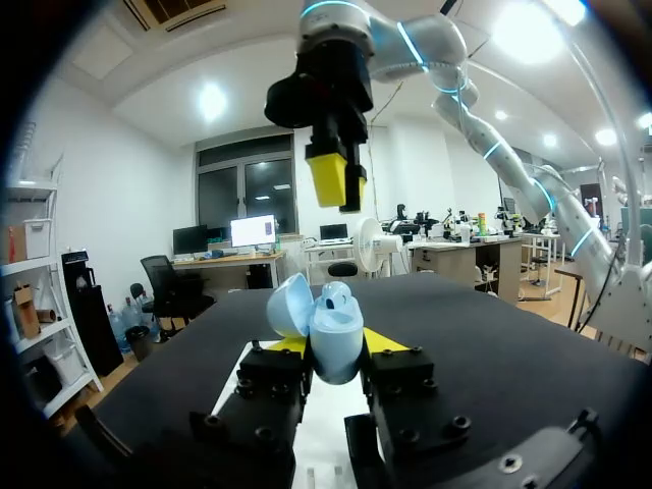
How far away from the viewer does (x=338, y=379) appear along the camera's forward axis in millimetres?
89

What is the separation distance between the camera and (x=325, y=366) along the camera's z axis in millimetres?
88

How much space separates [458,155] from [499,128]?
3.239 feet

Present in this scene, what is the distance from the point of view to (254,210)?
270.4 centimetres

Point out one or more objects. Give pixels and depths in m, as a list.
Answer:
- earbud case [335,330]: 0.087 m

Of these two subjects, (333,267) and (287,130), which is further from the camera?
(287,130)

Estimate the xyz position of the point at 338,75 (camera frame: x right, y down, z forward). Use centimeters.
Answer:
(0.3, -15.3, 14.4)

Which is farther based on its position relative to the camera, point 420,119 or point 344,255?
point 420,119

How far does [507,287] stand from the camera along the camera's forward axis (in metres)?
1.503

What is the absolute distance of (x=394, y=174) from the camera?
2.698 m

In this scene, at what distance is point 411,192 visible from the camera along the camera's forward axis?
2.542 m

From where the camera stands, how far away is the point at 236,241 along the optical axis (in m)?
2.279

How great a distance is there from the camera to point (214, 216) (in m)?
2.679

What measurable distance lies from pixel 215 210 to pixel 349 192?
3065 millimetres

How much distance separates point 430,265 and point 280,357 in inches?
67.47

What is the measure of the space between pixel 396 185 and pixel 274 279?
1945mm

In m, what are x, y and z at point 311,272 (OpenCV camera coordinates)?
(-0.258, 0.248, 2.258)

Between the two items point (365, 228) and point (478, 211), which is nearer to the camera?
point (365, 228)
